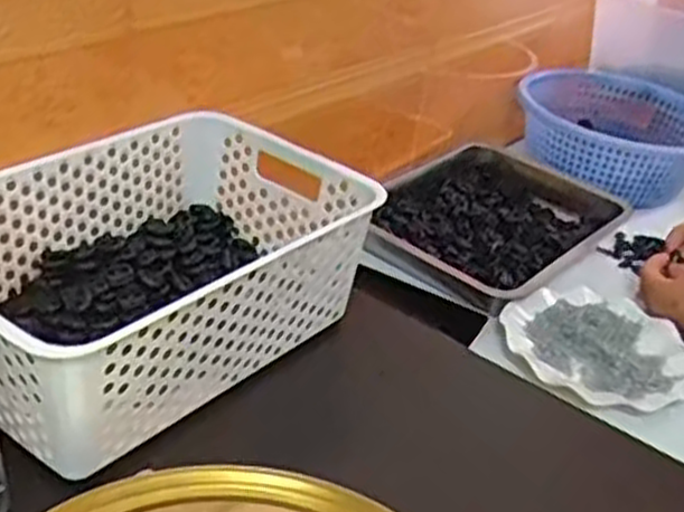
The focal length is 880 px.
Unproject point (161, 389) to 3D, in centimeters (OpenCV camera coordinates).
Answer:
(-11.1, 8.3, 53.8)

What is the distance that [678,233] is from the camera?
106.5 centimetres

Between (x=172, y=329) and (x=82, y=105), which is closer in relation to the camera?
(x=172, y=329)

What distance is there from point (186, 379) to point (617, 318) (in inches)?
20.68

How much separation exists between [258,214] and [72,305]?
0.186 m

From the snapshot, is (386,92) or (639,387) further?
(386,92)

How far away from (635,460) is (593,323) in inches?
11.55

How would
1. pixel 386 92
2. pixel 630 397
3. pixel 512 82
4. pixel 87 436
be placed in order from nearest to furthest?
pixel 87 436 < pixel 630 397 < pixel 386 92 < pixel 512 82

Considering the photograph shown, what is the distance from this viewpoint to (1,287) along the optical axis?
642 mm

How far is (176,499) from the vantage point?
1.685ft

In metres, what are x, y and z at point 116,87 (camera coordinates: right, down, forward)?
(-0.178, -0.133, 0.687)

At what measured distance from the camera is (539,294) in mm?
926

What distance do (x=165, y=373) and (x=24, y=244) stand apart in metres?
0.187

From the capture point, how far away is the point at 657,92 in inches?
52.62

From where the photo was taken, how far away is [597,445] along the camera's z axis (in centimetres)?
64.8

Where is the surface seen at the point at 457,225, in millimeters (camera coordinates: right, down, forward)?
(139, -37, 1064)

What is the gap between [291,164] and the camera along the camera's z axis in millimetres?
712

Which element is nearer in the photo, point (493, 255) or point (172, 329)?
point (172, 329)

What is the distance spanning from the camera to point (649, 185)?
3.866 feet

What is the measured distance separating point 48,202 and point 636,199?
828 mm

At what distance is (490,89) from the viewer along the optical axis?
138.8 cm

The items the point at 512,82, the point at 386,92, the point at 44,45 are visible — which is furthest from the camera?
the point at 512,82

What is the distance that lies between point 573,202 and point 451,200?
0.187 m
